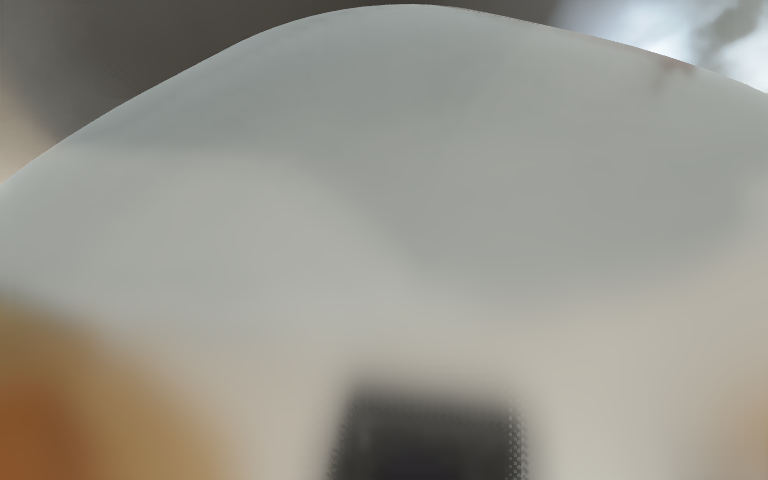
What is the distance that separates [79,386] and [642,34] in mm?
119

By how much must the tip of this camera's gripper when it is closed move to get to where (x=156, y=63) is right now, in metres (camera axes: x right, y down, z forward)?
(-0.046, -0.040, -0.045)

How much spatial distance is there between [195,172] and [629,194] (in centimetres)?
2.9

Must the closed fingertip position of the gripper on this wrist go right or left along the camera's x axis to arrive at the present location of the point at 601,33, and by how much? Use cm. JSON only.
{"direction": "right", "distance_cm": 4.7}

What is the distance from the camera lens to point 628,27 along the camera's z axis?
0.311 ft

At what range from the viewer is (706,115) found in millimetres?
34

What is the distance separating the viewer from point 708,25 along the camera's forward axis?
9.8cm

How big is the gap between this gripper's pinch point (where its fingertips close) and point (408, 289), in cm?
10.9

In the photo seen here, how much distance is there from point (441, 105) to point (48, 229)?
30mm

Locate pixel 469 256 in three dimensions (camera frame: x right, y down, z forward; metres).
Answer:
(0.005, 0.001, 0.023)

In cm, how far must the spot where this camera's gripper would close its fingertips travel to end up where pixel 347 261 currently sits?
10.8

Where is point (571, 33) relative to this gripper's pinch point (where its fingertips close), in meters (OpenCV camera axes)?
(0.021, -0.029, -0.079)

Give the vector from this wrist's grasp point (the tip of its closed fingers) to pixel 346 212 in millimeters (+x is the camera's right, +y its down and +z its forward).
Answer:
(-3, -6, -105)

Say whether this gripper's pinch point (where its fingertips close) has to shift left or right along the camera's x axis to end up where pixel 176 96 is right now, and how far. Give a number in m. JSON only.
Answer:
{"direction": "left", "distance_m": 0.022}

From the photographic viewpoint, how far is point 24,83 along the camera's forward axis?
0.087m

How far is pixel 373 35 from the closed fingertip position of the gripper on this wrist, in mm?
88

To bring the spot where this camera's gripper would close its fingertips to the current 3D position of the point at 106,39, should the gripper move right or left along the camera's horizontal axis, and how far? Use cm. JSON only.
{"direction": "left", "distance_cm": 5.1}
